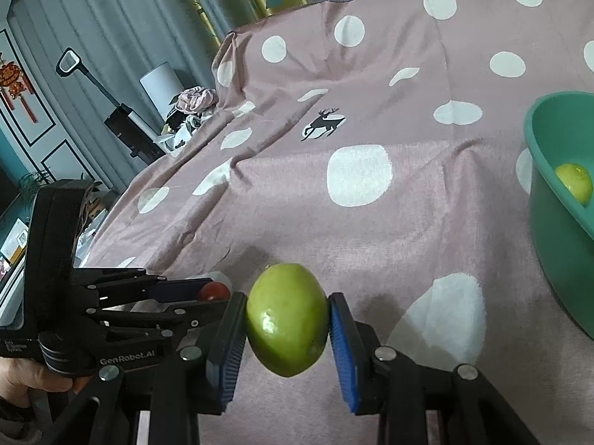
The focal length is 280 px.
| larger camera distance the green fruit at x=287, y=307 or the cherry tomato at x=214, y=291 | cherry tomato |
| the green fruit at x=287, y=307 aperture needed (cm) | 3 |
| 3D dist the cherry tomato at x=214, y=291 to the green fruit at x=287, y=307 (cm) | 12 |
